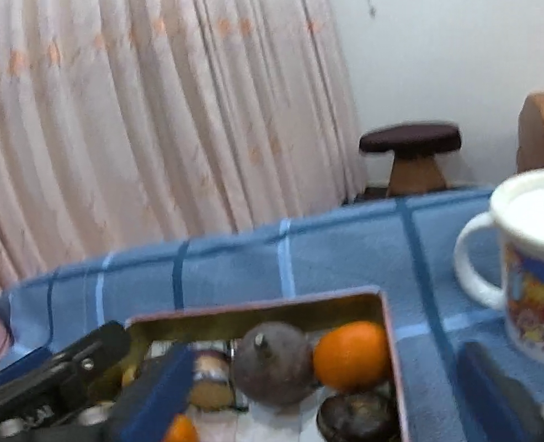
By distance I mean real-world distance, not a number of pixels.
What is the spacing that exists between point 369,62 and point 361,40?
7.00 inches

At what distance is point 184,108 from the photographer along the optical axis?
1319 mm

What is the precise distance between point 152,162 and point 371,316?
49.21 inches

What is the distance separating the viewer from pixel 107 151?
1.16m

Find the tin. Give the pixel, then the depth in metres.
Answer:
(403, 426), 0.106 metres

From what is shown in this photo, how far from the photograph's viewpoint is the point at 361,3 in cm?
201.7

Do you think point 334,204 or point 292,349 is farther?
point 334,204

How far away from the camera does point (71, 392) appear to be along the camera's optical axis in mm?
99

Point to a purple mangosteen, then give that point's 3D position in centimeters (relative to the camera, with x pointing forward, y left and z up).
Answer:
(272, 363), at (17.2, 0.1, -7.7)

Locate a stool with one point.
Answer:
[410, 151]

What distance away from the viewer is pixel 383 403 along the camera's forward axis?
14.0cm

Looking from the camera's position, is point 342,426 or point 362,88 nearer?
point 342,426

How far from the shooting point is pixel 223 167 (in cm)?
150.8

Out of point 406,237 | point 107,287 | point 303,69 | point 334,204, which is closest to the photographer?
point 406,237

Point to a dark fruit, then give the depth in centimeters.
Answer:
(358, 418), 13.6 centimeters

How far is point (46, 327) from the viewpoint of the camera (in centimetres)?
34.6

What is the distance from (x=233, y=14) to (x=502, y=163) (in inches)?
76.69

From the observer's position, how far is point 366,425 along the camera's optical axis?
0.432 feet

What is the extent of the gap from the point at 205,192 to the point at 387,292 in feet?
4.10

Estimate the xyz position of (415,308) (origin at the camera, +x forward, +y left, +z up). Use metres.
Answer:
(0.224, -0.103, -0.063)

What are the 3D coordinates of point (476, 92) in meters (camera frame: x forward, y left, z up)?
(1.833, -1.312, 0.900)
